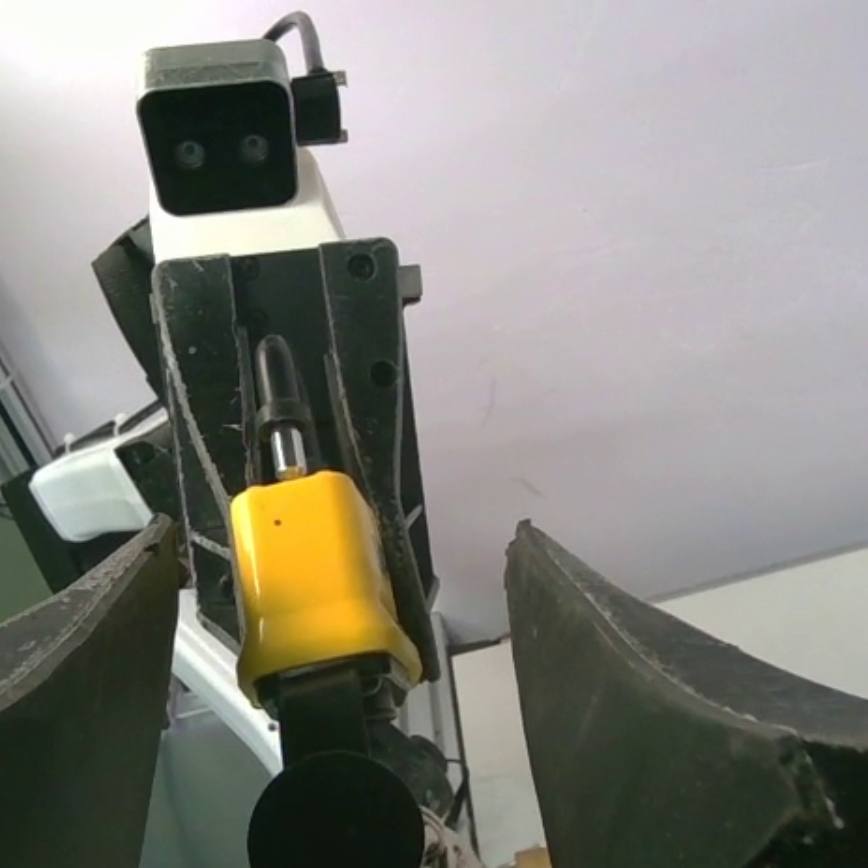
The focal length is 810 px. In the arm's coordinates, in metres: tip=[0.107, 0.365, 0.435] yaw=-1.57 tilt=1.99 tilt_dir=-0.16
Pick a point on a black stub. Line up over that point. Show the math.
Black stub: pixel (333, 822)
Spot straight below the gripper: (346, 540)
Gap right in the picture ≈ -0.003 m
Gap up in the picture ≈ -0.057 m
Picture right, in the arm's axes = (cos(yaw), sin(yaw)) = (cos(-1.57), sin(-1.57)) = (0.001, -1.000)
Picture up, in the arm's axes = (-sin(yaw), cos(yaw)) = (1.000, 0.001)
Move = gap right × picture right + gap up × picture up = -0.003 × (0.001, -1.000) + (-0.057) × (1.000, 0.001) = (-0.057, 0.003) m
Target = tip + move = (0.107, 0.365) + (-0.057, 0.003) = (0.050, 0.368) m
Length of the move = √((-0.057)² + 0.003²) = 0.057 m
Lined up before the move (within 0.02 m)? 0.057 ≥ 0.02, so no
